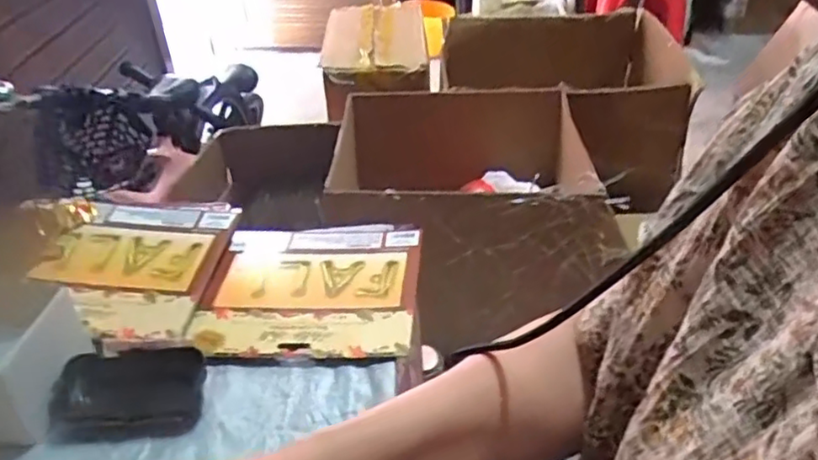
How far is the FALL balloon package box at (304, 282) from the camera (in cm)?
58.1
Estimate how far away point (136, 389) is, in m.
0.464
